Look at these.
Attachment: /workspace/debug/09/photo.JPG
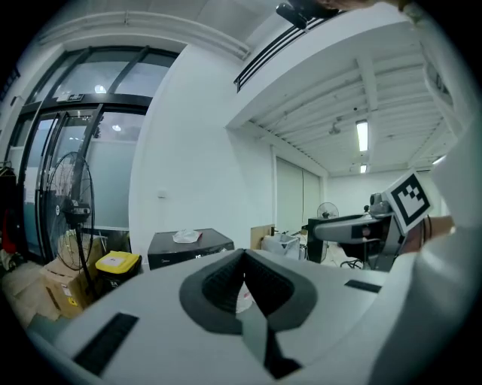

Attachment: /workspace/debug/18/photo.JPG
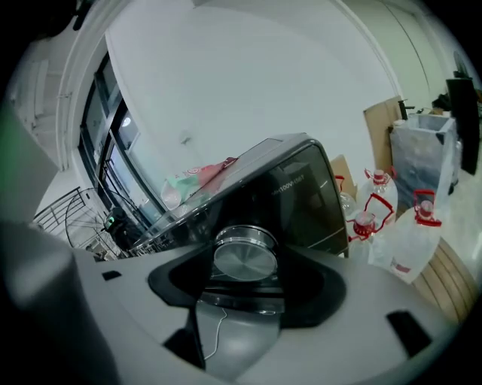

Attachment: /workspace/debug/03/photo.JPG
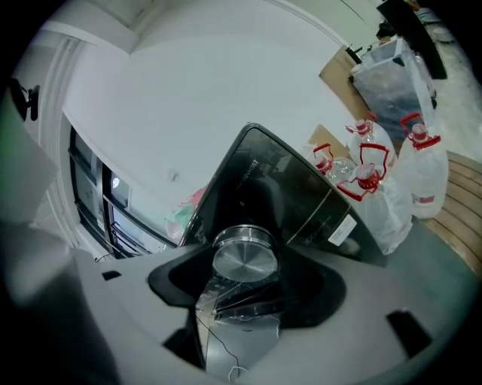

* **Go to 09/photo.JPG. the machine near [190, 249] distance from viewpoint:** 0.65 meters
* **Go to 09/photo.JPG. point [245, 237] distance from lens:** 1.84 meters
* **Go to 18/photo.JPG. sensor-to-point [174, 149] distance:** 0.86 meters
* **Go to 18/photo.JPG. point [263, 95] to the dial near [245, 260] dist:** 0.87 meters
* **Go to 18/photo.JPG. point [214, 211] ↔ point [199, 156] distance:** 0.89 meters
